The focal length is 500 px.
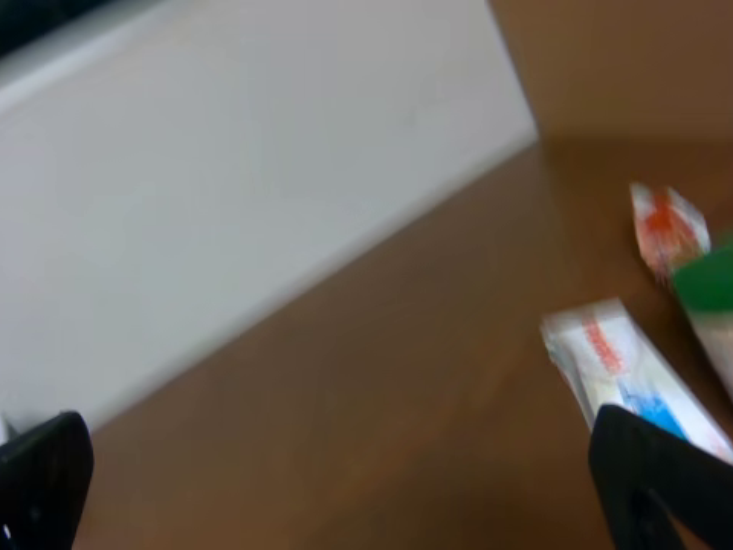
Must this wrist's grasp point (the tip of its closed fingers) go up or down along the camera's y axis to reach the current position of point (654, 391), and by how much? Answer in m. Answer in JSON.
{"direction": "down", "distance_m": 0.029}

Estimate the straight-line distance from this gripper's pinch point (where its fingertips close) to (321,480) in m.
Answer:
0.288

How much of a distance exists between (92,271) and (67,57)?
221mm

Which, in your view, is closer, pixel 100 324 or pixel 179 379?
pixel 100 324

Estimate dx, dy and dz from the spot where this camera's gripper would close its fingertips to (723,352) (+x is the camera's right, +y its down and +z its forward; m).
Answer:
(0.172, 0.001, 0.146)

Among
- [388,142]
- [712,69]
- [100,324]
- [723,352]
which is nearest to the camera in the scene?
[723,352]

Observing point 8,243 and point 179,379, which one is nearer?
point 8,243

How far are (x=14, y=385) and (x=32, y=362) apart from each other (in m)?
0.033

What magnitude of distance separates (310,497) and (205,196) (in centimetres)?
35.8

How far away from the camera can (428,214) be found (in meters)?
0.675

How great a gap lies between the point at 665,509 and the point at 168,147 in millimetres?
557

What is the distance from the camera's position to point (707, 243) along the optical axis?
0.352 metres

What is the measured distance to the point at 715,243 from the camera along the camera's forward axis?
0.387 metres

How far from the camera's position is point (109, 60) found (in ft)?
1.612

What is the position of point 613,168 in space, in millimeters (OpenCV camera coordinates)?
(268, -116, 557)

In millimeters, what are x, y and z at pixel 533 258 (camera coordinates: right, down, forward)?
(156, -15, 477)

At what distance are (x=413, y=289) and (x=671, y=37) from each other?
0.348 m

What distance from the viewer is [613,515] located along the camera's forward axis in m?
0.088

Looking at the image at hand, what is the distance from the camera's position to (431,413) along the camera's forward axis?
36.7cm

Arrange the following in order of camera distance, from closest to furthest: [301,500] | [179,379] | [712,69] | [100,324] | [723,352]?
[723,352], [301,500], [712,69], [100,324], [179,379]

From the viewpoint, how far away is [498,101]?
695 mm

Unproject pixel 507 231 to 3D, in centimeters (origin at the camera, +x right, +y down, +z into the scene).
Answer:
(15.1, -4.7, 54.4)

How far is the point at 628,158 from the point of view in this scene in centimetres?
56.3

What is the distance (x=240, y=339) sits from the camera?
0.609 metres

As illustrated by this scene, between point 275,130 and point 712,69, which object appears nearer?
point 712,69

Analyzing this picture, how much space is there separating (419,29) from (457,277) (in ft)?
1.085

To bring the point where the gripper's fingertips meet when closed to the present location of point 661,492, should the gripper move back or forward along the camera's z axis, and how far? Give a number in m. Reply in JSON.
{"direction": "back", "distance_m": 0.020}
